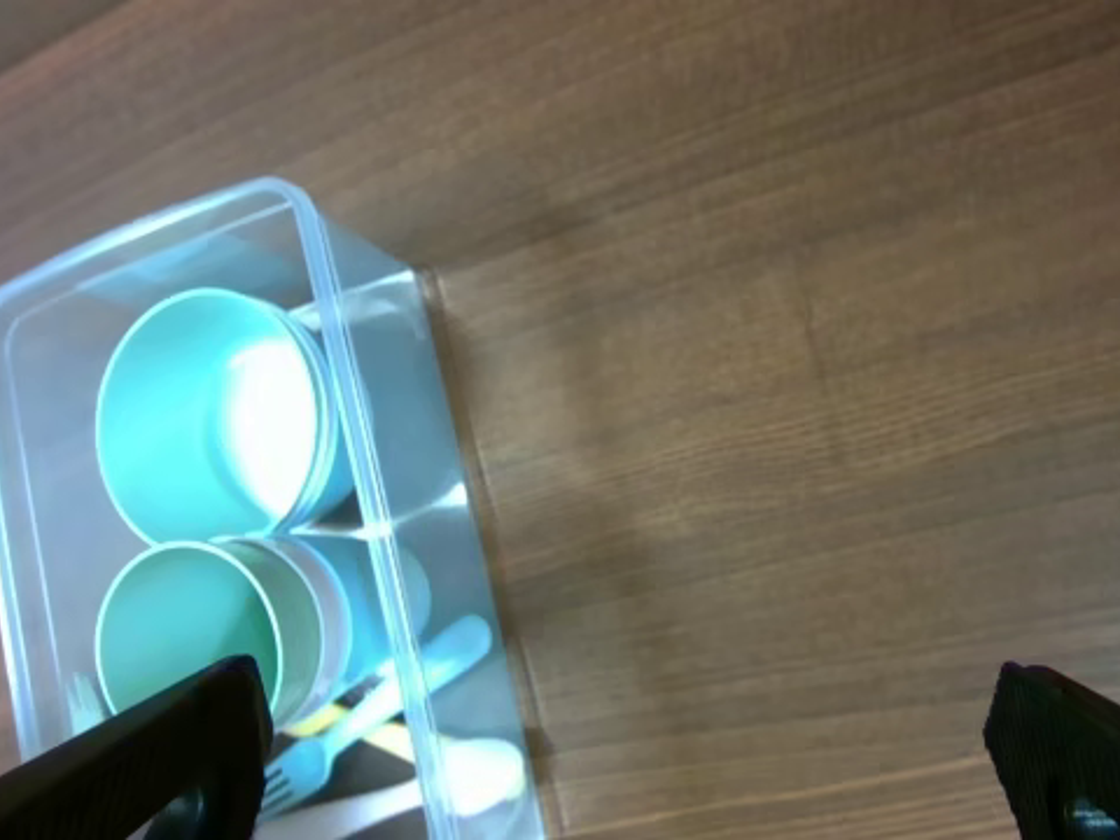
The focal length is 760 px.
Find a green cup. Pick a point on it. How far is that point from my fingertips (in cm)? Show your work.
Where the fingertips would meet: at (647, 695), depth ≈ 9.5 cm
Green cup: at (206, 603), depth ≈ 28.6 cm
Forward = object depth - fingertip depth = 28.6 - 9.5 = 19.1 cm
Right of the fingertips ≈ -16.8 cm
Down from the fingertips ≈ 3.6 cm
Total distance = √(forward² + right² + down²) = √(19.1² + (-16.8)² + 3.6²) = 25.7 cm
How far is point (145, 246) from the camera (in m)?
0.311
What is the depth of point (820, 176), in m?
0.334
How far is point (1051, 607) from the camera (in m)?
0.302
